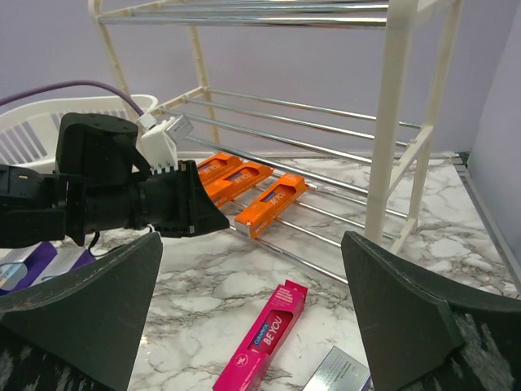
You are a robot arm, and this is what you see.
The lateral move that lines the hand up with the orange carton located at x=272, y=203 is 2.5 cm right.
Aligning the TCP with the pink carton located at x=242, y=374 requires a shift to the left.
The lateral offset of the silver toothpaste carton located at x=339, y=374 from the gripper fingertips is 8.8 cm right.
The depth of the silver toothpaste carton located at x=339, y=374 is 34.0 cm.
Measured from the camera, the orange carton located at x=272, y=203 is 54.9 cm away.
